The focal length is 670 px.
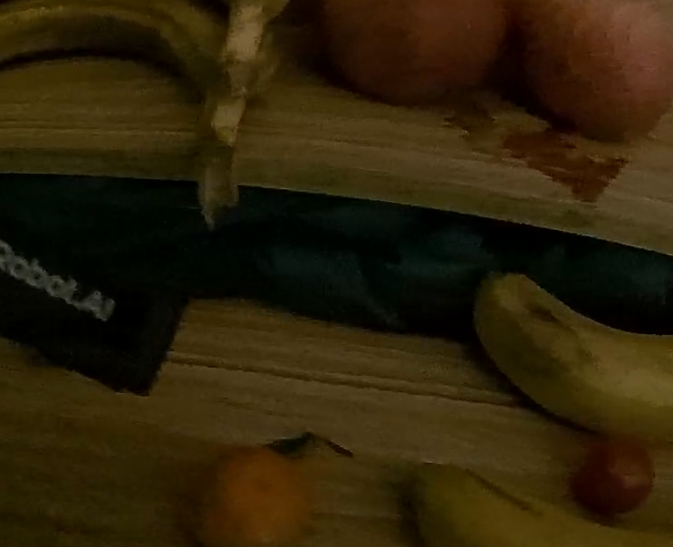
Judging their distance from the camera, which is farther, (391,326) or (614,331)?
(391,326)

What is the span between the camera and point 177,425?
0.686 feet

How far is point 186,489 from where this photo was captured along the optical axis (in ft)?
0.63

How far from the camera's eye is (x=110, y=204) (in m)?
0.21

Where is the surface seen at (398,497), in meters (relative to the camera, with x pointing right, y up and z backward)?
(0.020, -0.067, -0.198)

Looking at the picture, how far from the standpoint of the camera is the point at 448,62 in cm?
21.9

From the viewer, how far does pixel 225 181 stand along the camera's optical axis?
188 mm

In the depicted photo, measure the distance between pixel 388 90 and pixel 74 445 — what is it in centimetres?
15.8

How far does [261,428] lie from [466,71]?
138mm

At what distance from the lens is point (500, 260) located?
0.766ft

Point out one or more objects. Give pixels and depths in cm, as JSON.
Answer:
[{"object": "tangerine", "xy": [253, 508], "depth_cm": 16.6}]

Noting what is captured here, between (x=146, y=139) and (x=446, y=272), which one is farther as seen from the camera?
(x=446, y=272)

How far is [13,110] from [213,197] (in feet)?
0.32

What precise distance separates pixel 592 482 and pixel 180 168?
164 millimetres

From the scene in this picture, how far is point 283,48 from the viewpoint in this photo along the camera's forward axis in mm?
237

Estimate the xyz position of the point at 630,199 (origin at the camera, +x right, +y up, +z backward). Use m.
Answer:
(0.101, 0.029, -0.217)

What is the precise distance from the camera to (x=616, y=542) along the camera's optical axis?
0.505ft
